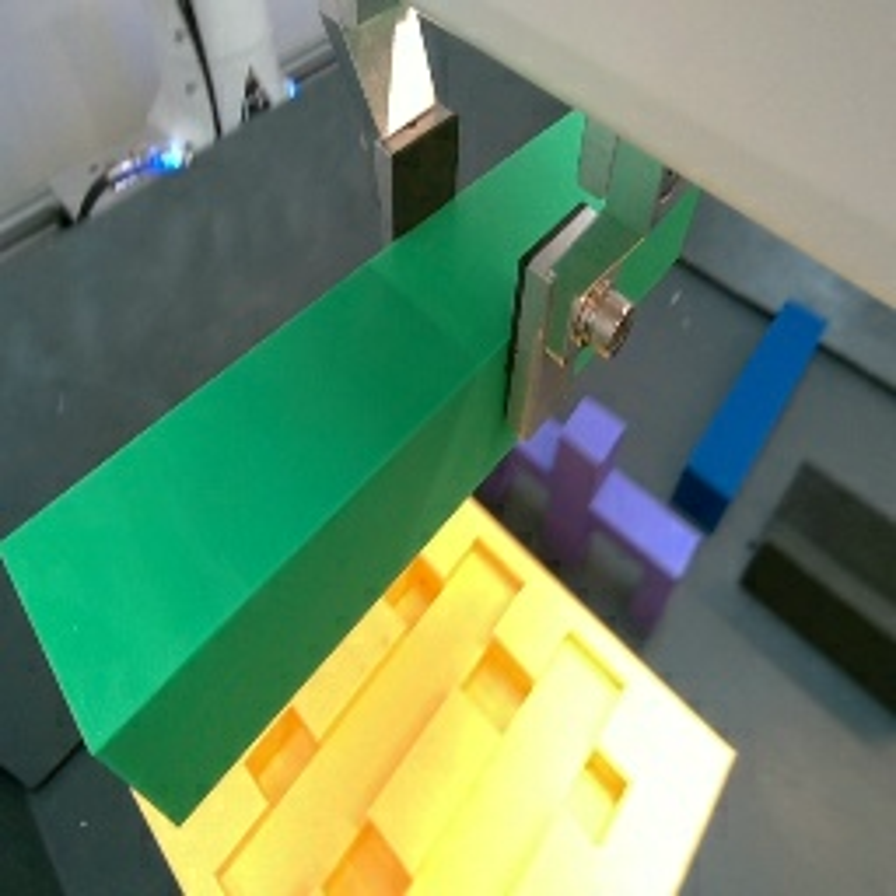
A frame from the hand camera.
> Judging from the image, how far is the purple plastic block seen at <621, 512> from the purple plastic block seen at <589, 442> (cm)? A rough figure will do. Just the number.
4
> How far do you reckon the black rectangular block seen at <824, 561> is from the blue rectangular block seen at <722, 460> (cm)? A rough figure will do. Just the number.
9
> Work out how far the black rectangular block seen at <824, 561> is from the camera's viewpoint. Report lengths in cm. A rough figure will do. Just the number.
40
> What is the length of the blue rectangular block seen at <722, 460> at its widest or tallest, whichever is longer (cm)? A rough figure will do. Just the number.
20
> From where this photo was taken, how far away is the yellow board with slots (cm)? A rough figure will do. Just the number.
30
